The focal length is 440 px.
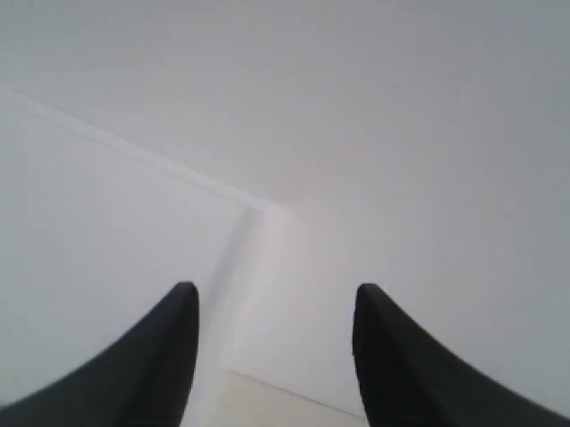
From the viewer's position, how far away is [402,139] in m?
0.363

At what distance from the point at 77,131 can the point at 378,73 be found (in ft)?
0.885

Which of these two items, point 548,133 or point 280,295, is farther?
point 280,295

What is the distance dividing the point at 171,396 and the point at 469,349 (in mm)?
445

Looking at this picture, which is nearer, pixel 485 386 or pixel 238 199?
pixel 485 386

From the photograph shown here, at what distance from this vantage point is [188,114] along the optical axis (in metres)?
0.387

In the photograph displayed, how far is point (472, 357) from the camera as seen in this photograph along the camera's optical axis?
1.553 ft

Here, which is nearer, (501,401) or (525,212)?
(501,401)

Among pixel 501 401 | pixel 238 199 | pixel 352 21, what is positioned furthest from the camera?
pixel 238 199

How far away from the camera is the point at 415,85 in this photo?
13.34 inches

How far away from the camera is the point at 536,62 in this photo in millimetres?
315

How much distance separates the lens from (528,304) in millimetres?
430

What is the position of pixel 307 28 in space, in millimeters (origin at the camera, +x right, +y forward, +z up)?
(17, 333, 141)

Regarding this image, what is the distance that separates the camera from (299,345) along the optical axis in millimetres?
505

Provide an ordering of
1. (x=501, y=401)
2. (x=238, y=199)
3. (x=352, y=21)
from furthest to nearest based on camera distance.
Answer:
(x=238, y=199), (x=352, y=21), (x=501, y=401)

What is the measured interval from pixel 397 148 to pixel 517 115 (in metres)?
0.090

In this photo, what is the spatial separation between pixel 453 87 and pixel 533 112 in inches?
2.45

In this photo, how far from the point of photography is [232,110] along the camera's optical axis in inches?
14.85

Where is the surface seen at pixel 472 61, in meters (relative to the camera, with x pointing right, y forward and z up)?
(0.137, 0.323, 0.111)

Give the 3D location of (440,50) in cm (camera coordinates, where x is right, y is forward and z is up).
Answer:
(11.4, 32.3, 11.9)

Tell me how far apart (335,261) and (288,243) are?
0.050 meters

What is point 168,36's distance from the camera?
0.358 meters
